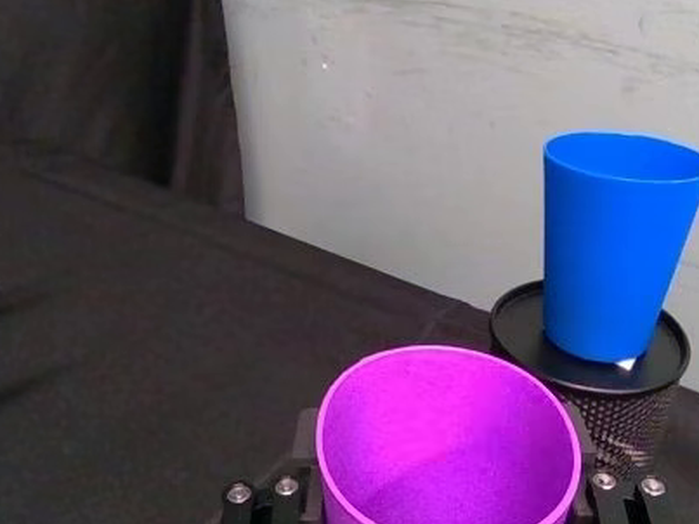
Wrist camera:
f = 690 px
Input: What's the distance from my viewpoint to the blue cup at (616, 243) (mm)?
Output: 245
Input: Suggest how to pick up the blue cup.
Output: Grip its sides gently and lift straight up.
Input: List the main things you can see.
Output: A purple cup, a blue cup, a black mesh holder under the blue cup, and parts of a gripper are in view, with black cloth and a pale wall behind.
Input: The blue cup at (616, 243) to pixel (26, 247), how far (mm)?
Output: 486
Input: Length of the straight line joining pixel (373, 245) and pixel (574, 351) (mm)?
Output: 663
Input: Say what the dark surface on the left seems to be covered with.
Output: Black fabric.
